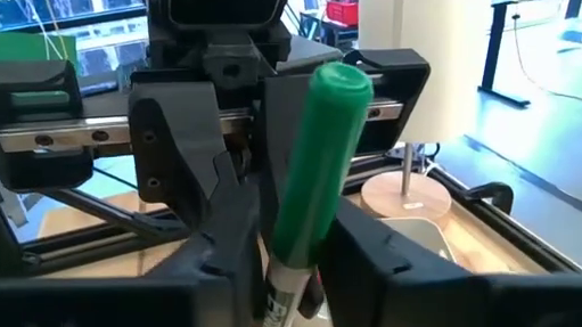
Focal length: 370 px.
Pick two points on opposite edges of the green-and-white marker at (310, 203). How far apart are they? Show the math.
Actual span ≈ 1.1 cm
Endpoints: (285, 197), (337, 210)
Span in pixels = √((337 − 285)² + (210 − 197)²) = 54 px
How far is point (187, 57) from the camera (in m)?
0.15
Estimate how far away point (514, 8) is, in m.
3.11
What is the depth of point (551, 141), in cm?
237.8
